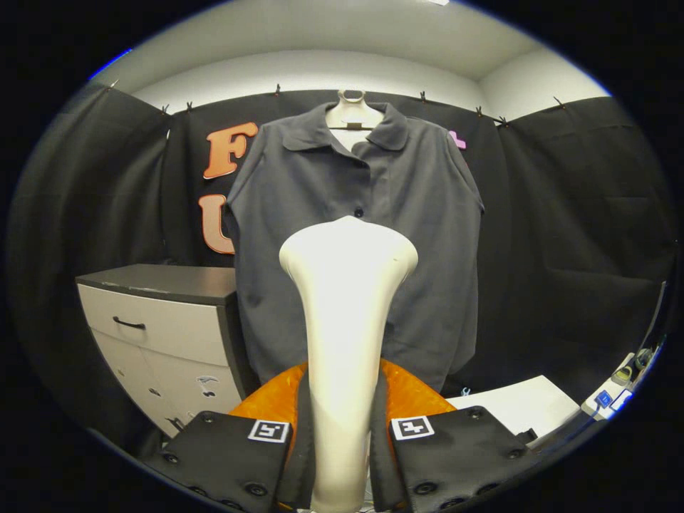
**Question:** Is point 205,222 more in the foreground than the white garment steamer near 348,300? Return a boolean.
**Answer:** False

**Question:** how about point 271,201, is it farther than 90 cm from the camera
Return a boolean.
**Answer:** False

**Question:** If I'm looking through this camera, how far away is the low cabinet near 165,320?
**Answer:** 36.5 cm

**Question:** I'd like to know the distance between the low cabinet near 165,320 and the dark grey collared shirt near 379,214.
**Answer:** 48.8 cm

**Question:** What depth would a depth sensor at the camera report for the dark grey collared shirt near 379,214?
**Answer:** 38.6 cm

